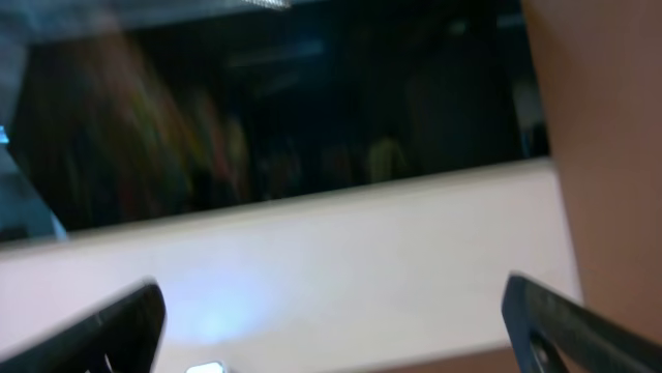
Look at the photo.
From the camera, how far is the point at (610, 325)? (in millimetres) Roughly is fine.
Answer:
66
From the camera, how far is the point at (90, 161)? (in millimetres) Roughly is fine.
Answer:
693
From the camera, how far is the point at (163, 63)? (in millimetres) Roughly is fine.
Answer:
682
